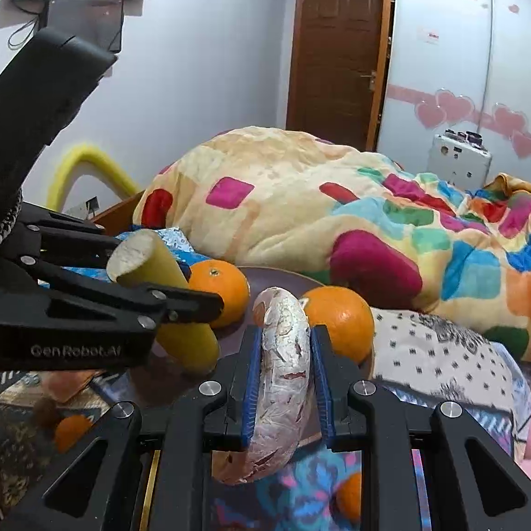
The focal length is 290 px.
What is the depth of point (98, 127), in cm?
99.6
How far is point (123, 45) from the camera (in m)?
0.884
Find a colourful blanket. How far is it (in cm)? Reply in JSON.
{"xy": [494, 260], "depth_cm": 44.0}
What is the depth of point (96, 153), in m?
1.009
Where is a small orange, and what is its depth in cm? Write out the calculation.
Location: (217, 276)
Edges: (205, 260), (238, 320)
Apparent size = sqrt((238 - 205)**2 + (320 - 260)**2) = 68 px
True size ~ 5.8 cm
Depth = focal length * true size / apparent size = 290 * 5.8 / 68 = 24.7 cm
